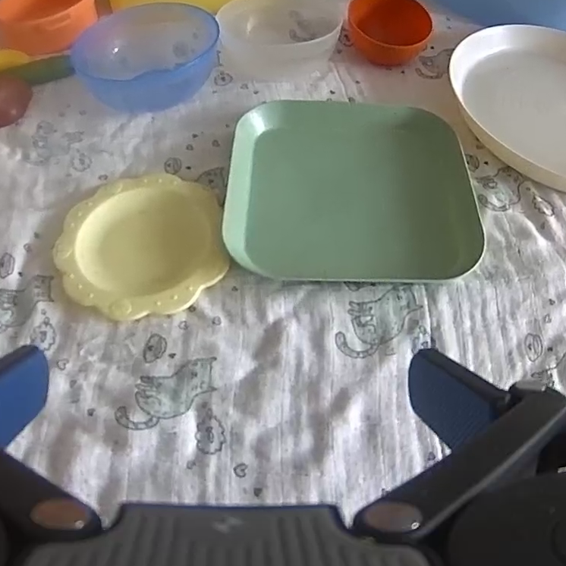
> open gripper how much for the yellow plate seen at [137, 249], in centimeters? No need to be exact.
9
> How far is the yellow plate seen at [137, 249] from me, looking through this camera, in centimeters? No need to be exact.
31
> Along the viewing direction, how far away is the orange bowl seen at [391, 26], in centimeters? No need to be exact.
42
